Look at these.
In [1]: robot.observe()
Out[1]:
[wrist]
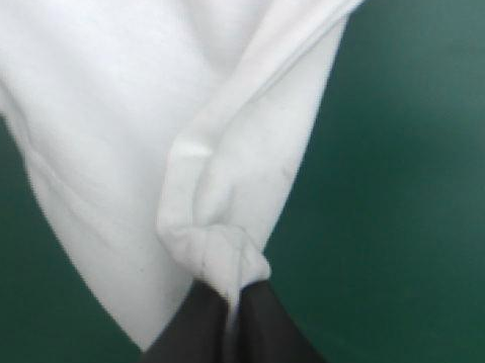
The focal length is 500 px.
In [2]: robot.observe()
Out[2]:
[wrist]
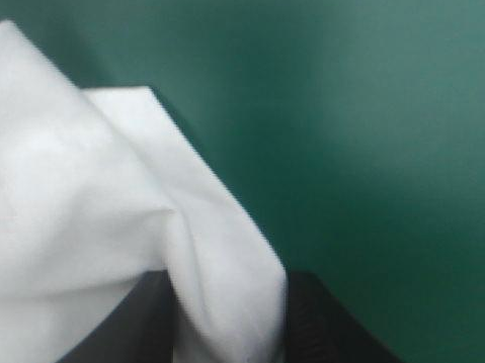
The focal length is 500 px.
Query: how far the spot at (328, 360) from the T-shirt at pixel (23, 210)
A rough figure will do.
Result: 71 mm.
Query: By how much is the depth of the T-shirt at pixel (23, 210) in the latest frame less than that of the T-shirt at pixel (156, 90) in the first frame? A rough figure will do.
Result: 45 mm.
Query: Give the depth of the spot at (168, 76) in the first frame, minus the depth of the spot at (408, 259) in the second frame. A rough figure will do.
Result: 34 mm.
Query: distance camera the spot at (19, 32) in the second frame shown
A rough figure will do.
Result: 104 mm.
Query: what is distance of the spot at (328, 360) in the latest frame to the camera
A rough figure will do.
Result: 84 mm.
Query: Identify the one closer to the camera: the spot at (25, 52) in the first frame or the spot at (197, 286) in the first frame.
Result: The spot at (197, 286) in the first frame.
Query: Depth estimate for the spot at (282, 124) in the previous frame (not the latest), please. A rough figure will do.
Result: 148 mm.
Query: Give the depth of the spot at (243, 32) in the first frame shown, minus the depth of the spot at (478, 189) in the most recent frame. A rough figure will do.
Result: 32 mm.
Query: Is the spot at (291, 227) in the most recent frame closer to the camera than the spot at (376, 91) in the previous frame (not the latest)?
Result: Yes.
